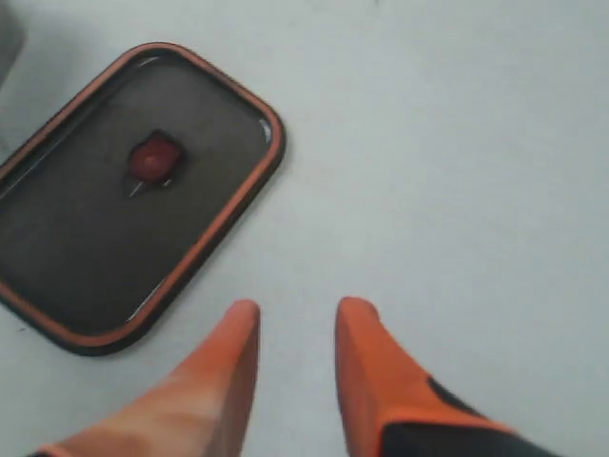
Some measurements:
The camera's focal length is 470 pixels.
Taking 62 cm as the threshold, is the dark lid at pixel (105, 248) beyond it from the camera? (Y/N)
N

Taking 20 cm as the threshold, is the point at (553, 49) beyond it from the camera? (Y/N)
Y

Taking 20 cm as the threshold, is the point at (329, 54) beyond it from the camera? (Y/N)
Y

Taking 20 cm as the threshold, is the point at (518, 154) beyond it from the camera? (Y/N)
Y

